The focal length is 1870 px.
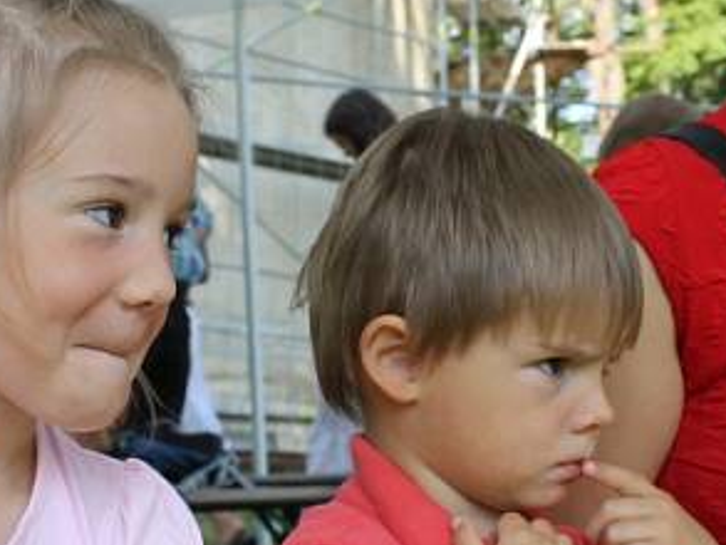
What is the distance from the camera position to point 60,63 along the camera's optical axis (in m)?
1.50

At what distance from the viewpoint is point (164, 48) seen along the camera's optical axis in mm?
1600

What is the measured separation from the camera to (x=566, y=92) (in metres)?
23.1

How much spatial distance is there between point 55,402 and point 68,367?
0.03 metres

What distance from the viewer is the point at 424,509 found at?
5.47 ft

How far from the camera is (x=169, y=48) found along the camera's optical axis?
63.5 inches

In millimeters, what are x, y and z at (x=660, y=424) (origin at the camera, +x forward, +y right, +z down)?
(1889, 300, 154)

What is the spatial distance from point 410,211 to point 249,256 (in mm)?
5275

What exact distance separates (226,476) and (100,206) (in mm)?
4936

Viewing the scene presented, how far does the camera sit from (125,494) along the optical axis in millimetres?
1644

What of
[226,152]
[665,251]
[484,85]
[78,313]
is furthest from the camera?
[484,85]

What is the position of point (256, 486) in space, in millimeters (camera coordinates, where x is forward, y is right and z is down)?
(5664, -323, 650)

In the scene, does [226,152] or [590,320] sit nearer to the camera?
[590,320]

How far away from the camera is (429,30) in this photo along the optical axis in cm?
1615

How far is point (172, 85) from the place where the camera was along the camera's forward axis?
1.57 meters

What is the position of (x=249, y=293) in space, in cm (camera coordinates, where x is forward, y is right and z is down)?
(695, -42, 8)

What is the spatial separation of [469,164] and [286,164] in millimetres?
10955

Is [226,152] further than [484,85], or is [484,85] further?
[484,85]

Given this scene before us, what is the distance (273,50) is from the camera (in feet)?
45.1

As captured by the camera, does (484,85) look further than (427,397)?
Yes

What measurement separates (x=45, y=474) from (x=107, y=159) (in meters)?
0.30

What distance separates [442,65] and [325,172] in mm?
2779

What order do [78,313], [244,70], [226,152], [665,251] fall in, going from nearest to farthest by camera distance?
1. [78,313]
2. [665,251]
3. [244,70]
4. [226,152]
